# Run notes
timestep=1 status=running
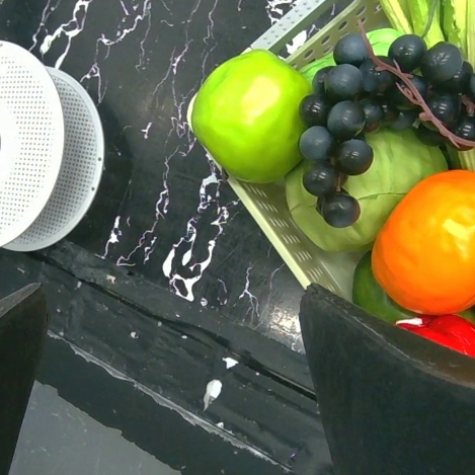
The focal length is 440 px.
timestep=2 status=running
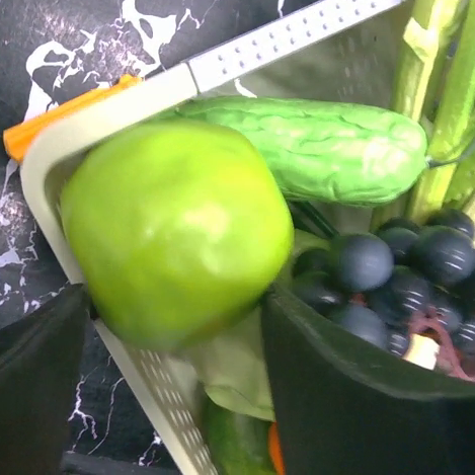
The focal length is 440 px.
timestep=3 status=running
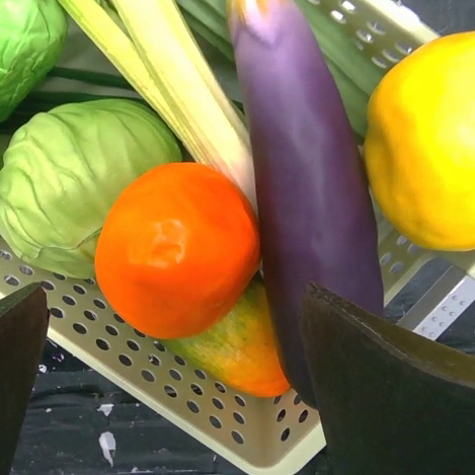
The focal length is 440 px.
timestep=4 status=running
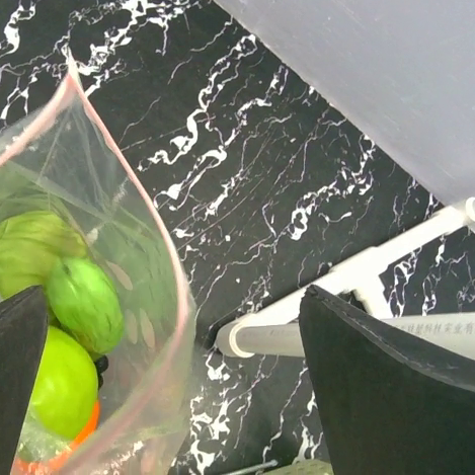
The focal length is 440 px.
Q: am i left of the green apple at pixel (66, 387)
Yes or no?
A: No.
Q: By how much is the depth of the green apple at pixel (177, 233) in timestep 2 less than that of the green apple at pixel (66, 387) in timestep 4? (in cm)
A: 12.7 centimeters.
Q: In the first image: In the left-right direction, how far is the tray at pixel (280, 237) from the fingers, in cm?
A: 7.2 centimeters right.
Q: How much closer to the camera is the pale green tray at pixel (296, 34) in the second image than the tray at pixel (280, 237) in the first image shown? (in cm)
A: 15.1 centimeters.
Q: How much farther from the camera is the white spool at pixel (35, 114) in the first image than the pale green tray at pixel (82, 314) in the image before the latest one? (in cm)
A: 14.2 centimeters.
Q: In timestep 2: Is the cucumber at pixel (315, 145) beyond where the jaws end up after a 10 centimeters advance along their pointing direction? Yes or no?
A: No.
